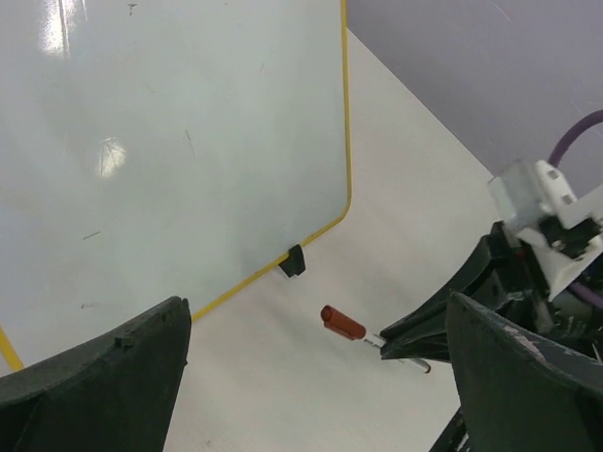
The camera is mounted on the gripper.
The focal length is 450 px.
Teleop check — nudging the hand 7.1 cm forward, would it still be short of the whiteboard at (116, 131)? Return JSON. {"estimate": true}
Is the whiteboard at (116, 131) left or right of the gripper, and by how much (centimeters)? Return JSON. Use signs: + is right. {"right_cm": -12.3}
